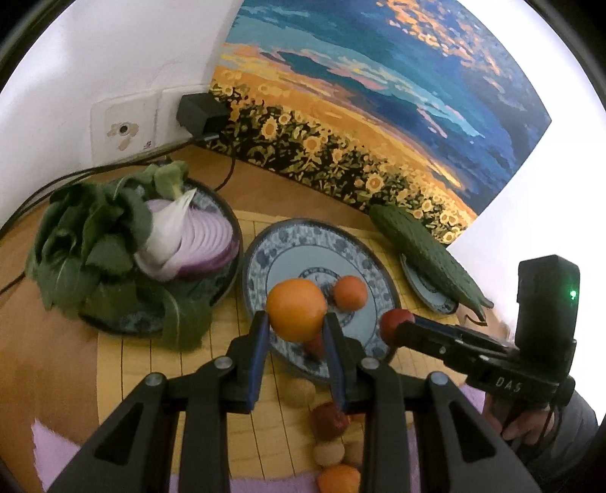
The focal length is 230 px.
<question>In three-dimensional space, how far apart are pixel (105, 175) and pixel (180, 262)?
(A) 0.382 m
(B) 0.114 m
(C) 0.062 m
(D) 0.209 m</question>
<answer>(D) 0.209 m</answer>
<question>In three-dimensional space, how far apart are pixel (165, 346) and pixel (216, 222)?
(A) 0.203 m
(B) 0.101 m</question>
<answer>(B) 0.101 m</answer>
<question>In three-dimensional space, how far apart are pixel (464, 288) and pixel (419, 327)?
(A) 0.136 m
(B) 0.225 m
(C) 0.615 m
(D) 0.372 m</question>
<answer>(B) 0.225 m</answer>
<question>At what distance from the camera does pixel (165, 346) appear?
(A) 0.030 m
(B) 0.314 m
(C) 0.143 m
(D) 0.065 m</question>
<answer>(C) 0.143 m</answer>
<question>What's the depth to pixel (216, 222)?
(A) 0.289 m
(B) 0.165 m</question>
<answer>(B) 0.165 m</answer>
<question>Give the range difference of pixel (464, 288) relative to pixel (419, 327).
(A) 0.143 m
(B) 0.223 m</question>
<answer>(A) 0.143 m</answer>
